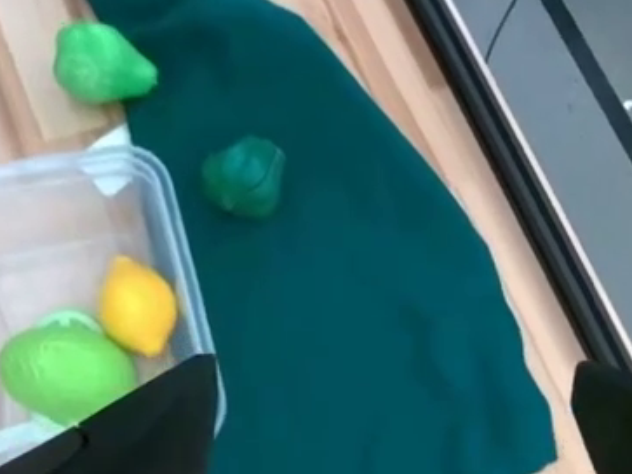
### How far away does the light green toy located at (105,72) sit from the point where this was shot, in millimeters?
350

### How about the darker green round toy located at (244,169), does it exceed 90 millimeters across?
nope

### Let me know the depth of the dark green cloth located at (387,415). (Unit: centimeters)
36.7

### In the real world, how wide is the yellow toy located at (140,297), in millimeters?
43

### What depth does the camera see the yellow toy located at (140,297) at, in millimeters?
317

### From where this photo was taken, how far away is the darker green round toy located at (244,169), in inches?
13.7

